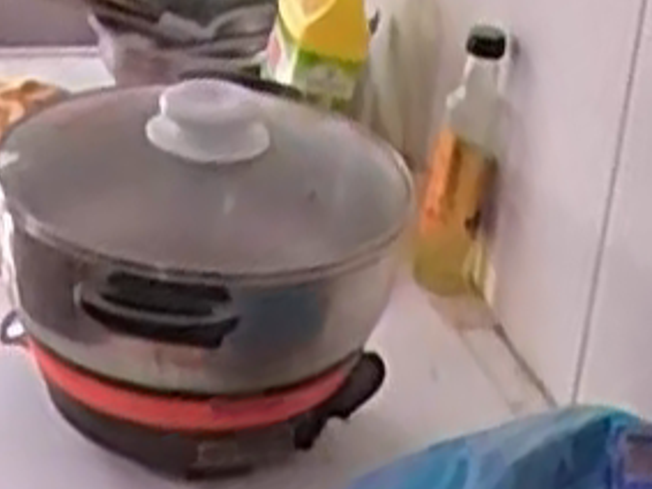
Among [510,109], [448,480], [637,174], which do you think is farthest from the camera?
[510,109]

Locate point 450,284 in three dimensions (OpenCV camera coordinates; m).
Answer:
(0.112, 0.036, 1.452)

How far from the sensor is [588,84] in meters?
1.25

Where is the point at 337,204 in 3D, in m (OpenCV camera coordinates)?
(0.008, -0.028, 1.120)

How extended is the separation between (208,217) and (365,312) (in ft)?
0.43

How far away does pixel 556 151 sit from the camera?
1.31 meters

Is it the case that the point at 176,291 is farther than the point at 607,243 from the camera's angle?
No

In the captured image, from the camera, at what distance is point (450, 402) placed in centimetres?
129.2

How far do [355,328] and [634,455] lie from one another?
0.27 meters

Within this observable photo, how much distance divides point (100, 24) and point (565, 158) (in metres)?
0.59

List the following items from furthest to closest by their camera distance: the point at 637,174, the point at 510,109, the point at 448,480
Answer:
1. the point at 510,109
2. the point at 637,174
3. the point at 448,480

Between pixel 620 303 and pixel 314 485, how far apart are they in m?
0.28

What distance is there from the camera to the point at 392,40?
64.08 inches

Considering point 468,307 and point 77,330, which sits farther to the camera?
point 468,307

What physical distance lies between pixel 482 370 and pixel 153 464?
32.1 centimetres

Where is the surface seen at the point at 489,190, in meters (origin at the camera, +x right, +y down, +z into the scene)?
(0.142, -0.047, 1.396)

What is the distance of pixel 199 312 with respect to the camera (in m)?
0.98

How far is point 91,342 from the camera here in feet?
3.40

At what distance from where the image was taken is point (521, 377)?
4.412 ft

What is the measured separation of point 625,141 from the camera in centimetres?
119.7

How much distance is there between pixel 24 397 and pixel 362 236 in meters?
0.46

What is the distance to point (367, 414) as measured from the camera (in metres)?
1.17

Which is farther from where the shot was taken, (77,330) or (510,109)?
(510,109)
